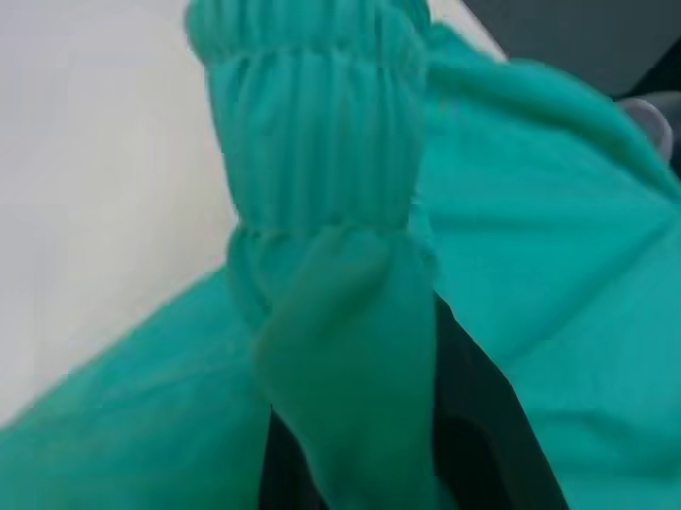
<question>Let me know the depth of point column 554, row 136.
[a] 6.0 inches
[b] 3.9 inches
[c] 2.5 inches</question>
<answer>[a]</answer>
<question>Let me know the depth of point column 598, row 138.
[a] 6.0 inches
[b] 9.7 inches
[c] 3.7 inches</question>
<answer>[a]</answer>
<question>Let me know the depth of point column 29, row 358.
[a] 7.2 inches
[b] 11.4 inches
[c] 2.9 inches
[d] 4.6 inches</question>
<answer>[a]</answer>
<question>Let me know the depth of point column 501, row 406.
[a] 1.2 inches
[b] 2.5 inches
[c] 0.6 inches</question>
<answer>[b]</answer>
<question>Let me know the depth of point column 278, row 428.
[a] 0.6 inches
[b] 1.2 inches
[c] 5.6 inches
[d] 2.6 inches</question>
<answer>[d]</answer>
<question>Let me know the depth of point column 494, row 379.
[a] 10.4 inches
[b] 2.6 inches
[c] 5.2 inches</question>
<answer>[b]</answer>
